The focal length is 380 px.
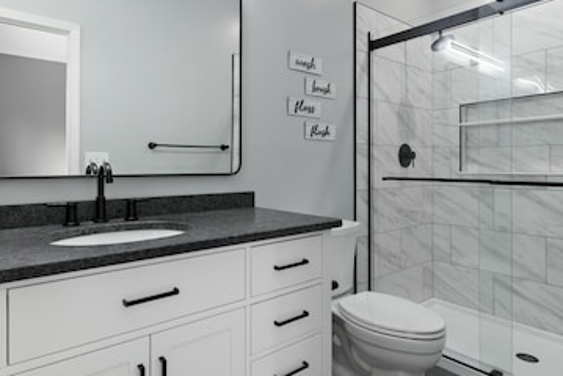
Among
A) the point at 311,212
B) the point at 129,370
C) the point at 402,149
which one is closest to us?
the point at 129,370

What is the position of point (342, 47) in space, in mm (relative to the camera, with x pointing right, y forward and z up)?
(380, 2379, 890)

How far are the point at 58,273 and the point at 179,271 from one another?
32 centimetres

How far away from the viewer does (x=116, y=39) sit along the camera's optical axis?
4.90 feet

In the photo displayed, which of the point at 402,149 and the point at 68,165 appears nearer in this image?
the point at 68,165

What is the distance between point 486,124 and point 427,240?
94 centimetres

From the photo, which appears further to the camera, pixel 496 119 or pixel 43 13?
pixel 496 119

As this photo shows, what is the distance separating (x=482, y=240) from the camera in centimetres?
258

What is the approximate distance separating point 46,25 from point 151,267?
3.27ft

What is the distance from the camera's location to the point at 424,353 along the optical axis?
1.59 m

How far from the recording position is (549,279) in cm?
247

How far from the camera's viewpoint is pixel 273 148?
2037 mm

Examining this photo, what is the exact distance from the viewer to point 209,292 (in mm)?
1166

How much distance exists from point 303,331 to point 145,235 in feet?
2.32

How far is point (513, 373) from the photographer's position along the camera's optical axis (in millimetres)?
2038

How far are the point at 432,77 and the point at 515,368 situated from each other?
6.16 feet

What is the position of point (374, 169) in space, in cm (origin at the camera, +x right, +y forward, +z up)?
(62, 258, 13)

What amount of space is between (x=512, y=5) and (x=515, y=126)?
78 centimetres

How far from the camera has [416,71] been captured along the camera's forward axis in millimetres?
2690

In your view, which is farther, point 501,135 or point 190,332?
point 501,135

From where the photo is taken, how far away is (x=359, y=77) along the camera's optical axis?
248 cm

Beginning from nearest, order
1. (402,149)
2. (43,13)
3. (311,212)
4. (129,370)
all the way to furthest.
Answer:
(129,370)
(43,13)
(311,212)
(402,149)

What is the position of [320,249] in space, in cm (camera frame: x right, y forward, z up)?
(15, 151, -24)
